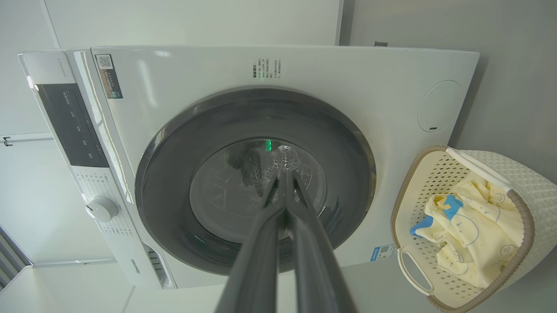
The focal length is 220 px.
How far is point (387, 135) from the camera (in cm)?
41.1
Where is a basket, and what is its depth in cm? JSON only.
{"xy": [517, 174], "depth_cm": 29.6}
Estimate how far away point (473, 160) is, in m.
0.303
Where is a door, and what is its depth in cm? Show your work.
Position in the image: (174, 183)
Opposite edges: (138, 204), (369, 148)
Size in the image = √((369 - 138)² + (204 - 148)²) = 238 px
True size ≈ 39.6 cm
Depth = focal length · true size / size in the image = 220 · 39.6 / 238 = 36.6 cm
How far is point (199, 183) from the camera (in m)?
0.404
